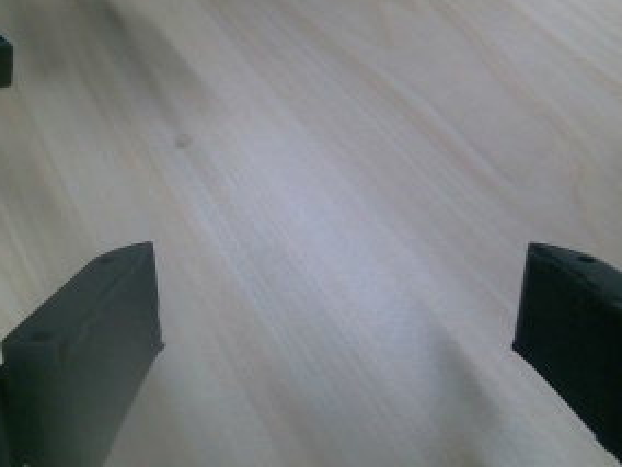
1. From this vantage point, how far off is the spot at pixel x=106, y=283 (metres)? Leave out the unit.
0.077
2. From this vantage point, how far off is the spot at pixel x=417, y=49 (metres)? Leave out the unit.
0.185
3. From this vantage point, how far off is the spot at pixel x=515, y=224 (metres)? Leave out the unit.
0.148
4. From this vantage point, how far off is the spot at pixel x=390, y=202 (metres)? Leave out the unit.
0.154
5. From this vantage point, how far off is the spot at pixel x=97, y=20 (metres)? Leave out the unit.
0.203
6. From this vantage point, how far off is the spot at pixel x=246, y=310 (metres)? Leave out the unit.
0.139
